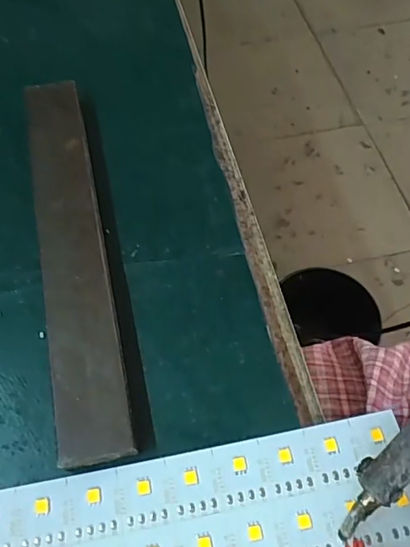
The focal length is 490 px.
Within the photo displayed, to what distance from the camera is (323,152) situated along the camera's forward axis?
133.0cm

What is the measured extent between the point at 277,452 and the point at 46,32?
0.29m

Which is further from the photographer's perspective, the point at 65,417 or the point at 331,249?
the point at 331,249

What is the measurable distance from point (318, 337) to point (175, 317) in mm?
800

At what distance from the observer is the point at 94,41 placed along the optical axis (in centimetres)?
32.0

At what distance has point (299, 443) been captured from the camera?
20.0cm

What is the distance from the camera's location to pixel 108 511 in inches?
7.36

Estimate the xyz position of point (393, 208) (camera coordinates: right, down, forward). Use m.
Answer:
(0.482, -0.166, 1.260)

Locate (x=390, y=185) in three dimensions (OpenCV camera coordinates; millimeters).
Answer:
(491, -233, 1300)

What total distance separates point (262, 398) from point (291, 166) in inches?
45.69

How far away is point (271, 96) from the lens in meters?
1.45

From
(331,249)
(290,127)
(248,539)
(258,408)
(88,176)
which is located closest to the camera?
(248,539)

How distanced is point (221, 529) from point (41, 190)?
0.17 meters

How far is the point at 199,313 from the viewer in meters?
0.23

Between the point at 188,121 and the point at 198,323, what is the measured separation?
0.12 metres

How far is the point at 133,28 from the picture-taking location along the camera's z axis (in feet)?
1.04

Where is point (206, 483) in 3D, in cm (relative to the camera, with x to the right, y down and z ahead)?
(0.1, 8.3, 19.3)

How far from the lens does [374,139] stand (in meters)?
1.36

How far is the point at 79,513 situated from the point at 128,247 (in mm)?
121

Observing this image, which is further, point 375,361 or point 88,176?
point 375,361

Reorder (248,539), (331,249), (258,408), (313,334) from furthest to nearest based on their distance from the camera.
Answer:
(331,249), (313,334), (258,408), (248,539)

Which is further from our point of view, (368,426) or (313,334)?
(313,334)

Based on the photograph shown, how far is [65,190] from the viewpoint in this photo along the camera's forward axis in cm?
24.2
